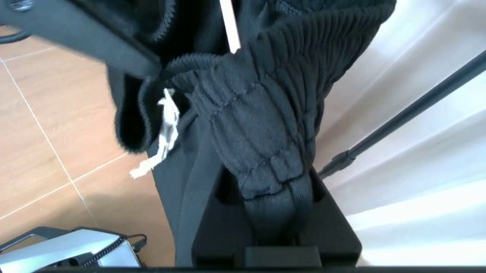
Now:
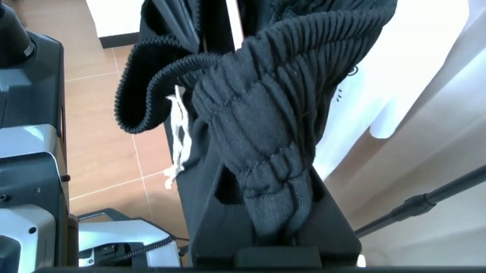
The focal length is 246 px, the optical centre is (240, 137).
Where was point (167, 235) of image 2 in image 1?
[117, 236]
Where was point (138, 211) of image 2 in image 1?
[76, 220]
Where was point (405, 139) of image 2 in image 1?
[326, 99]
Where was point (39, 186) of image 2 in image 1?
out of view
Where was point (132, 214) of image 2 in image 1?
[69, 225]
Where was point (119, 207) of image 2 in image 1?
[51, 222]
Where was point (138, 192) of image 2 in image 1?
[71, 198]
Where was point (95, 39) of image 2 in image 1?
out of view
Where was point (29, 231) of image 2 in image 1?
out of view
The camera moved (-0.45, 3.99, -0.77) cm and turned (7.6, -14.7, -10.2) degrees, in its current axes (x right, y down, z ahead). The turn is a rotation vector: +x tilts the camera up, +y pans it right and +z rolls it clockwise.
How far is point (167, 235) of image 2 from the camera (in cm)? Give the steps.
Match in image 1: (117, 236)
Lens distortion: small
Without the rotation = (117, 236) rotated by (-7.6, 14.7, 10.2) degrees = (166, 247)
Disparity in y = 247 − 235 = 12 px
Pixels from centre = 247 − 137 = 110 px
Depth = (focal length × move down − pixels from centre × move ahead) / disparity = (246 × 3.99 − 110 × (-0.77)) / 12 = (981.54 − (-84.7)) / 12 = 1066.24 / 12 = 88.9 cm
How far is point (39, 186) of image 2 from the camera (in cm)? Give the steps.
Match in image 1: out of view, so can't triangulate
Depth by eye ≈ 33.0 cm
